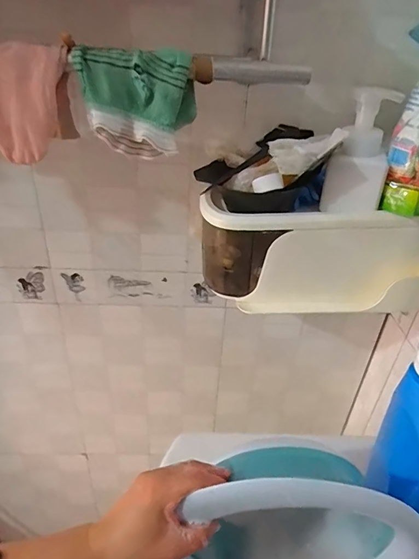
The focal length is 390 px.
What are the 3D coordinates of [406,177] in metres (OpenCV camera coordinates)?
(0.221, -0.114, 0.442)

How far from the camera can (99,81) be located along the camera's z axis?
0.38 meters

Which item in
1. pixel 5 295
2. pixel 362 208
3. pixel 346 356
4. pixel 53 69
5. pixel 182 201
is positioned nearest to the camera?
pixel 53 69

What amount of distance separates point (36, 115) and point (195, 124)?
224mm

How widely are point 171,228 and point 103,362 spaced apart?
1.076 ft

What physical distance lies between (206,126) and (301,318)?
38.3 centimetres

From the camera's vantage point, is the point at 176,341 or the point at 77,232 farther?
the point at 176,341

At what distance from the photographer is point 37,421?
0.88 metres

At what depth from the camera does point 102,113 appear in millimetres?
383

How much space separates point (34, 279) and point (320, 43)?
0.56m

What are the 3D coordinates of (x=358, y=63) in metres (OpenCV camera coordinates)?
(0.188, -0.273, 0.498)

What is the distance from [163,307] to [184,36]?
1.375 feet

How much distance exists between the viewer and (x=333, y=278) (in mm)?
508

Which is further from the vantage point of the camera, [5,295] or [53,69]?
[5,295]

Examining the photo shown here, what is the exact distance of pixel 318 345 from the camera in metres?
0.78

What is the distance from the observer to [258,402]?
866 millimetres

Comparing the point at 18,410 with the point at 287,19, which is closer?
the point at 287,19

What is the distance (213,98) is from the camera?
522mm

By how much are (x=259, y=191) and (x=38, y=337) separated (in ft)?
1.72

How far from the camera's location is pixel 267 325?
0.73 metres

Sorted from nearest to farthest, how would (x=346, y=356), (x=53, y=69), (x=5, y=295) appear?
(x=53, y=69) < (x=5, y=295) < (x=346, y=356)

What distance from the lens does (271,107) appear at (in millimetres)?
520

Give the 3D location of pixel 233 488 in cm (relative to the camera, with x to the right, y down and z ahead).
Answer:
(2.1, 18.4, 34.6)
